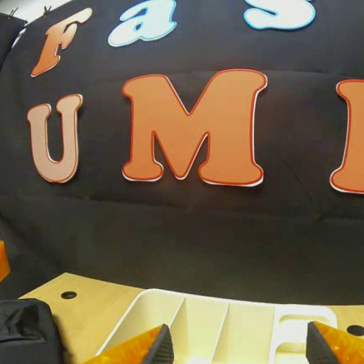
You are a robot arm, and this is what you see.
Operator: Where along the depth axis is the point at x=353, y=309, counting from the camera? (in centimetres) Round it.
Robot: 51 cm
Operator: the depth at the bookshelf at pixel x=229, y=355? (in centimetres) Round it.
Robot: 39 cm
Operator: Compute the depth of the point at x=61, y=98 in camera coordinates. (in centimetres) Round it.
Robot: 75 cm
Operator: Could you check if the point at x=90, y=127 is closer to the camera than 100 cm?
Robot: Yes
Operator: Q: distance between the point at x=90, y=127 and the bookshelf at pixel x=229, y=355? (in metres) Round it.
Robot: 0.71 m
